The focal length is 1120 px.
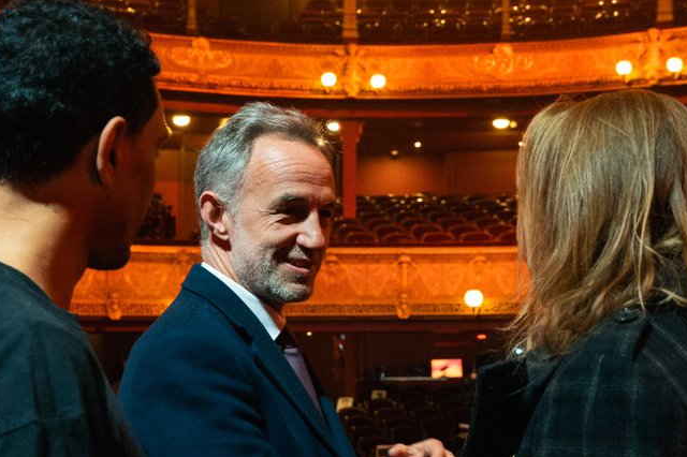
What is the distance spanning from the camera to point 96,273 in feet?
54.3

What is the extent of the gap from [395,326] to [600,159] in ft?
52.8

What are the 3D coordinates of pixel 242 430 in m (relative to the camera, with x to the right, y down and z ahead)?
(-0.16, 0.33, 1.84)

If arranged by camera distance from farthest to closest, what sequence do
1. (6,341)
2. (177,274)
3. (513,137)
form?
(513,137), (177,274), (6,341)

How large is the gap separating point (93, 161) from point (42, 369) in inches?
12.6

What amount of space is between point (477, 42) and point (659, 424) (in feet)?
61.9

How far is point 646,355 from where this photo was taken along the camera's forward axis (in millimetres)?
1463

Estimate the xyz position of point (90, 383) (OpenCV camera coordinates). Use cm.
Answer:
(-28, 17, 124)

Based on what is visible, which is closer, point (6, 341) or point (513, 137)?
point (6, 341)

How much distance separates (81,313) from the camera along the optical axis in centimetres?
1704

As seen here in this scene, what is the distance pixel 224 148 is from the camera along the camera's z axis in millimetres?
2343

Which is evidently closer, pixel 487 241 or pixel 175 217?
pixel 487 241

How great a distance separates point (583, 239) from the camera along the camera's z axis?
62.7 inches

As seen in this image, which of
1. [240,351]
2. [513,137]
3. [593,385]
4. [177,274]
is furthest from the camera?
[513,137]

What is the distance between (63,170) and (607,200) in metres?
0.75

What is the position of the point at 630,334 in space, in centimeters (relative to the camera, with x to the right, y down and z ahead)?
(38, 14, 147)

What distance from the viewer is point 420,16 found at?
70.2 feet

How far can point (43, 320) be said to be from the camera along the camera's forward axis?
1.24 metres

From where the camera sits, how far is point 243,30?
20.3 metres

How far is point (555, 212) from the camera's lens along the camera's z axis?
163cm

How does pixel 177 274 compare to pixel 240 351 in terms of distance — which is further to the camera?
pixel 177 274

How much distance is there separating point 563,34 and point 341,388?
733 centimetres

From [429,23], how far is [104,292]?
325 inches
